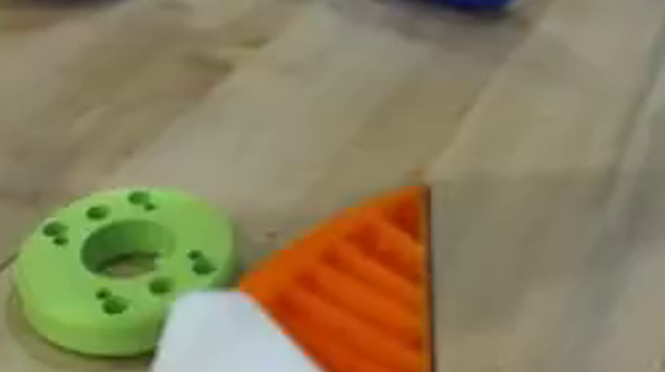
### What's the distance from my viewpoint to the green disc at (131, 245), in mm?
Roughly 419 mm.

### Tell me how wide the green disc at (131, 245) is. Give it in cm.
It's about 8.7 cm across.

